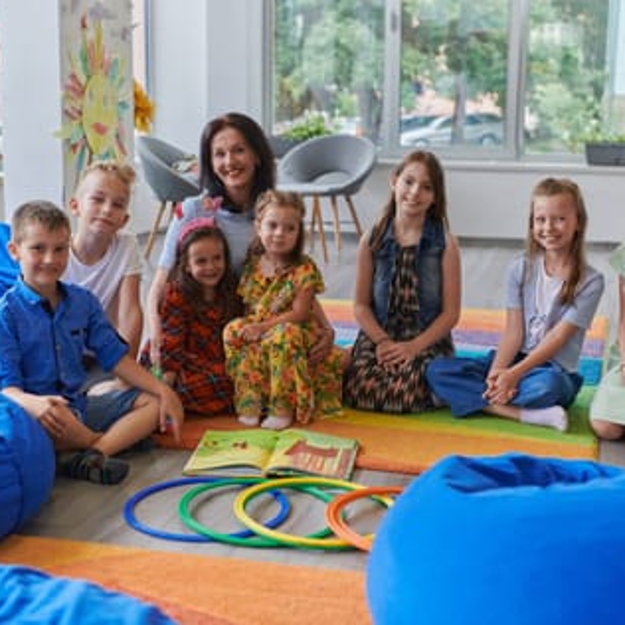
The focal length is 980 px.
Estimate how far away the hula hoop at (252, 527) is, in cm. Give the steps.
Edge pixels: (193, 483), (350, 489)
True size ≈ 36.0 cm
Apparent size = √((350 − 193)² + (489 − 483)²) = 157 px
Depth = focal length × true size / apparent size = 980 × 36.0 / 157 = 224.7 cm
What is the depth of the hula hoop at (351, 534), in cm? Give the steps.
Edge pixels: (394, 485), (359, 551)
True size ≈ 17.7 cm
Apparent size = √((394 − 359)² + (551 − 485)²) = 75 px
Depth = focal length × true size / apparent size = 980 × 17.7 / 75 = 231.3 cm
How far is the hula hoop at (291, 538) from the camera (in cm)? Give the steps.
Edge pixels: (233, 512), (360, 488)
True size ≈ 31.2 cm
Apparent size = √((360 − 233)² + (512 − 488)²) = 129 px
Depth = focal length × true size / apparent size = 980 × 31.2 / 129 = 237.0 cm
